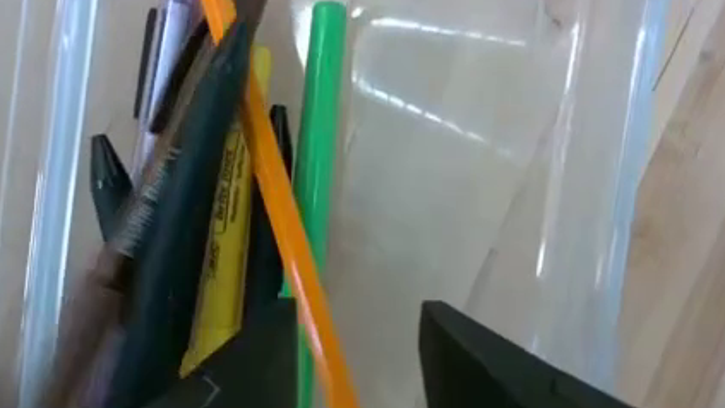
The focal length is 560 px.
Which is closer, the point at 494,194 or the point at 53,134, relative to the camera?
the point at 53,134

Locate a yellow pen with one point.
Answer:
(220, 263)

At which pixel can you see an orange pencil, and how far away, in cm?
[252, 117], 14.0 cm

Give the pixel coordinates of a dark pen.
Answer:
(196, 239)

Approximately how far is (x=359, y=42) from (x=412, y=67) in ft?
0.066

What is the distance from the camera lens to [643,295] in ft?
0.745

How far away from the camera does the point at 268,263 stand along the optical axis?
14.9 cm

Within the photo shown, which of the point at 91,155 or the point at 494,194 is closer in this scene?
the point at 91,155

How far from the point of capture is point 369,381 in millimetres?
188

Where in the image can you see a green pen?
[319, 136]

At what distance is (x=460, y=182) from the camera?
0.196 meters

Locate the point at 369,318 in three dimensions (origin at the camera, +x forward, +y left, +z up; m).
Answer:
(0.187, -0.002, -0.038)

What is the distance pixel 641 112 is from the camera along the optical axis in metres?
0.222

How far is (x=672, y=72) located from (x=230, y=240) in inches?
7.23

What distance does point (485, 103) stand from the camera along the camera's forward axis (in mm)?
198

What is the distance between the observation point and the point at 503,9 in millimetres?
199

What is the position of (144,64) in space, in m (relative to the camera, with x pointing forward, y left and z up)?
(0.154, 0.062, 0.040)

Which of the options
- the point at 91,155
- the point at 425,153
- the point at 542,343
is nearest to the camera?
the point at 91,155

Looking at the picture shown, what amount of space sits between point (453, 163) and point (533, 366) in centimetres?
12.2

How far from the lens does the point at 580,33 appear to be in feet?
0.689

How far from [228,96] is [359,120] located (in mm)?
57
